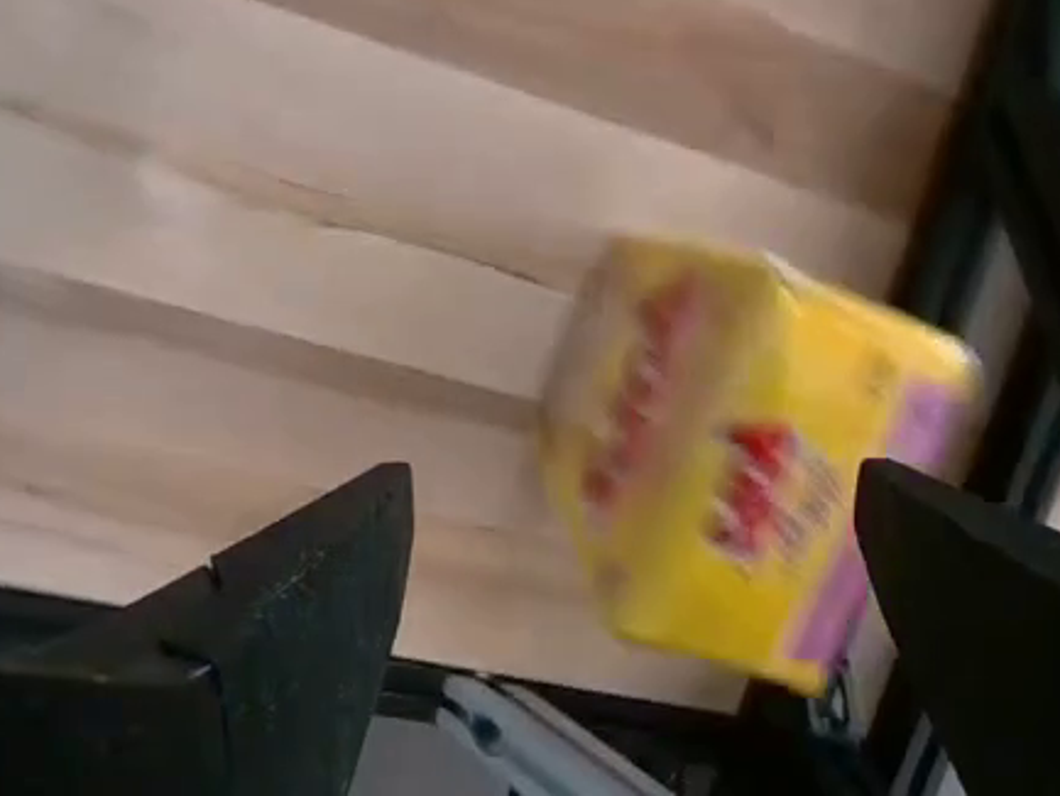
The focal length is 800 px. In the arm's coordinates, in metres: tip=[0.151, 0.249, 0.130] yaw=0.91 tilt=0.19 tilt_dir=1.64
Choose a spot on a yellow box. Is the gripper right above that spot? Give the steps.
Yellow box: pixel (740, 378)
Going straight down, the gripper lands at: (539, 311)
Error right in the picture ≈ 0.022 m
Error up in the picture ≈ 0.009 m (measured parallel to the ground, though from here the point appears below the landing spot)
Picture right, in the arm's axes = (cos(yaw), sin(yaw)) = (cos(0.91), sin(0.91)) = (0.614, 0.790)
Picture up, in the arm's axes = (-sin(yaw), cos(yaw)) = (-0.790, 0.614)
Move = error right × picture right + error up × picture up = 0.022 × (0.614, 0.790) + 0.009 × (-0.790, 0.614) = (0.006, 0.023) m
New position = tip + move = (0.151, 0.249) + (0.006, 0.023) = (0.157, 0.272) m
Distance to move = √(0.006² + 0.023²) = 0.024 m
Lined up (within 0.02 m)? 0.024 ≥ 0.02, so no
